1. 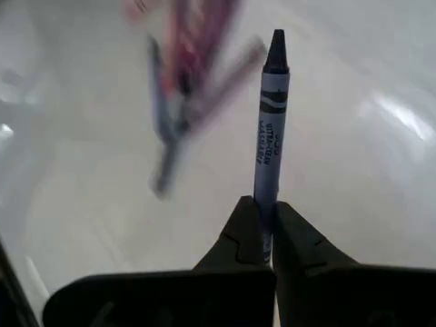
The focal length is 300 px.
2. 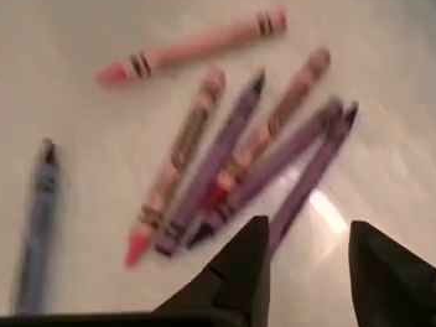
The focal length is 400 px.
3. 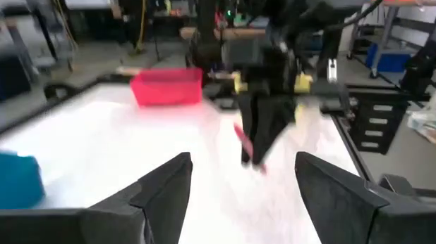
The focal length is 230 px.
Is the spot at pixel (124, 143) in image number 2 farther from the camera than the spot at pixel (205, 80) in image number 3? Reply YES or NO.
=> NO.
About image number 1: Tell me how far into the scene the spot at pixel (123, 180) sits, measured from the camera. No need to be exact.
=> 25 cm.
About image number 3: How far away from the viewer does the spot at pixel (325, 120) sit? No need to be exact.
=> 56 cm.
